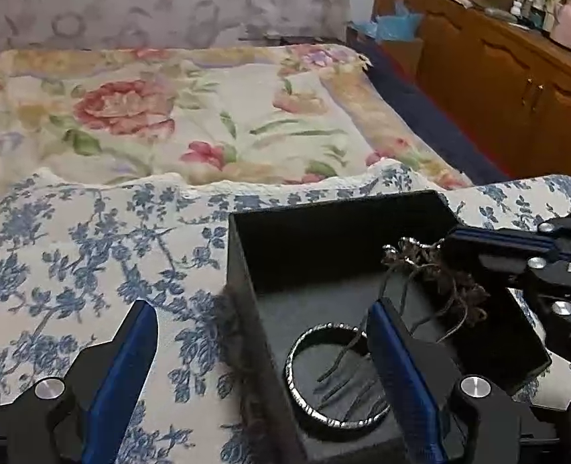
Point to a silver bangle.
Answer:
(335, 380)

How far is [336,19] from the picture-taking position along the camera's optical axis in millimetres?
1965

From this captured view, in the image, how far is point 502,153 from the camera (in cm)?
144.9

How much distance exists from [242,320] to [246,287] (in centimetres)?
3.2

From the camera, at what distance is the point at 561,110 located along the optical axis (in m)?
1.149

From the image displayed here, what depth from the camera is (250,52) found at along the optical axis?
4.058 ft

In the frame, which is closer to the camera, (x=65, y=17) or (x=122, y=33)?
(x=65, y=17)

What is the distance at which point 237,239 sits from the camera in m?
0.192

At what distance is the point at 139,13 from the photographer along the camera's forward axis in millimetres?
1633

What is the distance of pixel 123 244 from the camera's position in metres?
0.252

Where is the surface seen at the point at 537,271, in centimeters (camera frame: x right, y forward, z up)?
(9.9, 14.1, -1.7)

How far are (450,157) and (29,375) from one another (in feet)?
3.157

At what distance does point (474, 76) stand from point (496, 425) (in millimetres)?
1740

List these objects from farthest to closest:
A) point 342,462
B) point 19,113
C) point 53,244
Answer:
point 19,113, point 53,244, point 342,462

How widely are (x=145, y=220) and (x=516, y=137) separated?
4.513 ft

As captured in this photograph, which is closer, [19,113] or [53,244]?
[53,244]

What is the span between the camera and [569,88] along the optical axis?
3.613 feet

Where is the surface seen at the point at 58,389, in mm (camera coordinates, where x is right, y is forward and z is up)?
(-46, 72, -34)
